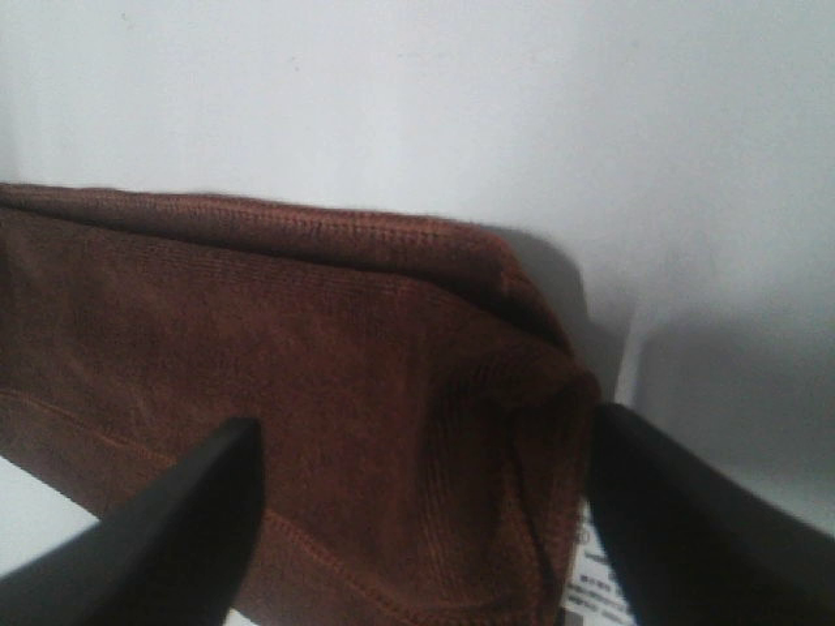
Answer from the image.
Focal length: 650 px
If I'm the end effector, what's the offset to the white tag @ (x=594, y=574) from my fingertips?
Right 0.039 meters, down 0.039 meters, forward 0.012 meters
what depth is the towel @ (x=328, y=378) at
0.168 meters
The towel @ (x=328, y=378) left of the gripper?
Yes
